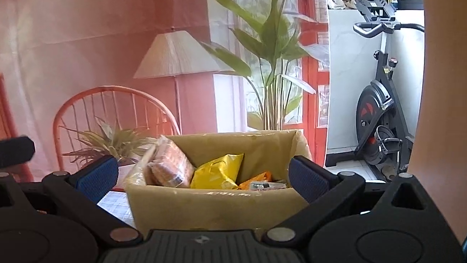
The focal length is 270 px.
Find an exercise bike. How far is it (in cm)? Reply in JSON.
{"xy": [382, 132], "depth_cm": 94.2}
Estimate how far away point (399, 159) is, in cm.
90.7
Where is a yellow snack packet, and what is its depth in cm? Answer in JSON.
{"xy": [219, 174], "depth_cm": 45.3}
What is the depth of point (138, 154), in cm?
77.6
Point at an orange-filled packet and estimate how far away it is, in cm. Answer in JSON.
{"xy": [267, 175], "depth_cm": 48.0}
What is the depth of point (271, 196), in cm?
33.1
